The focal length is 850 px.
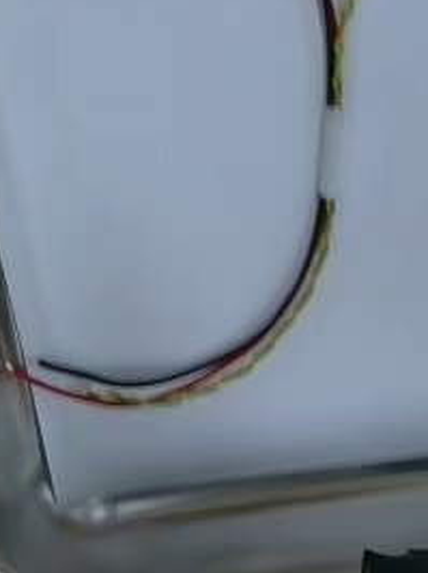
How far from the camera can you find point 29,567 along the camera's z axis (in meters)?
0.241

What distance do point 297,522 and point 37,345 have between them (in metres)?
0.087

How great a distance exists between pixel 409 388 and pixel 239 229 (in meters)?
0.065

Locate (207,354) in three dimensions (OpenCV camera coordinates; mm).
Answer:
(-2, 18, 240)

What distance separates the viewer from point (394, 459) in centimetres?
24.9

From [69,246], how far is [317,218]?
0.219 feet

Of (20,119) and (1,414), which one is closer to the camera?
(20,119)

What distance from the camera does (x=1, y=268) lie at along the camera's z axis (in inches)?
9.19

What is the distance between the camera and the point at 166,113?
0.708 ft

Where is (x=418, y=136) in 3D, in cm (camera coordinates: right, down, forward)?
(5.2, -3.8, 21.5)

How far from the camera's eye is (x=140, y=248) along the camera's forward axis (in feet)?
0.754

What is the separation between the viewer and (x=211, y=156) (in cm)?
21.9

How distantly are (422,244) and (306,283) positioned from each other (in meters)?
0.032

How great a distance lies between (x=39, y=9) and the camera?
207 millimetres

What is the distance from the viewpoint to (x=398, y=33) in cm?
20.6

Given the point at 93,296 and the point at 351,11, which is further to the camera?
the point at 93,296

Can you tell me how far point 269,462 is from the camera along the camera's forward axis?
0.252 meters

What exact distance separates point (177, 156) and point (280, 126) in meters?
0.028

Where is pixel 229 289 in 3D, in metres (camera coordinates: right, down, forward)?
(0.004, 0.000, 0.233)

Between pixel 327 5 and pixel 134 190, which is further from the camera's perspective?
pixel 134 190

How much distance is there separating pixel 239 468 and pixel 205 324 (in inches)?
1.78

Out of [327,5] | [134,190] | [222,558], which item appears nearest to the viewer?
[327,5]

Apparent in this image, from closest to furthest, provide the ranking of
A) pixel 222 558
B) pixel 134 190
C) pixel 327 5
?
pixel 327 5
pixel 134 190
pixel 222 558
